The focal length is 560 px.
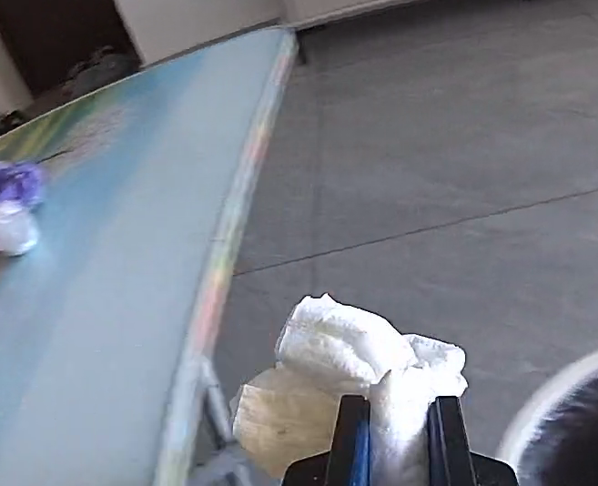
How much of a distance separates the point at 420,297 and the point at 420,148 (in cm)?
40.1

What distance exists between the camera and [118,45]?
8.328ft

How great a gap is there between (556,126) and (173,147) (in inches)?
34.47

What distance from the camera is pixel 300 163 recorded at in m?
1.213

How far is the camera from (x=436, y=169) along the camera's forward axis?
1.033 metres

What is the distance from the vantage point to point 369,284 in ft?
2.846

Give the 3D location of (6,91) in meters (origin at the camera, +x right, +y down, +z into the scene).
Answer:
(-1.540, -0.779, 2.560)

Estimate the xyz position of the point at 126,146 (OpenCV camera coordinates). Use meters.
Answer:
(-0.135, -0.075, 0.417)

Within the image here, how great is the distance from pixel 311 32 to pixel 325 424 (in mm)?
1741

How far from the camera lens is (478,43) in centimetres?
139.0

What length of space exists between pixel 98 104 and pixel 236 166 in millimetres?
274

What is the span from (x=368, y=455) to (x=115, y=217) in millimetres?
271

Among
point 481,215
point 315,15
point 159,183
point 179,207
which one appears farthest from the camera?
point 315,15

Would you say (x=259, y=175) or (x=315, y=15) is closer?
(x=259, y=175)

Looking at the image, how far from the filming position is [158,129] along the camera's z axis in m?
0.413

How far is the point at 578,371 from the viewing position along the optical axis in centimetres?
35.8

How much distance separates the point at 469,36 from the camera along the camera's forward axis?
1436mm

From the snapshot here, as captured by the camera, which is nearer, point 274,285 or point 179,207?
point 179,207

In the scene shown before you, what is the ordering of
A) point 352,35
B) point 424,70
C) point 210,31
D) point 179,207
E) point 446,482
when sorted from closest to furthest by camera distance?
point 446,482 → point 179,207 → point 424,70 → point 352,35 → point 210,31

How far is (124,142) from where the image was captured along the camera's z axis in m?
0.425

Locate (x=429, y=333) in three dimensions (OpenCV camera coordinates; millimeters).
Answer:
(179, 126, 758)

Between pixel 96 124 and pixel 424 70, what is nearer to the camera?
pixel 96 124

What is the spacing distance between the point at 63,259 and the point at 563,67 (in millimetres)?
1214
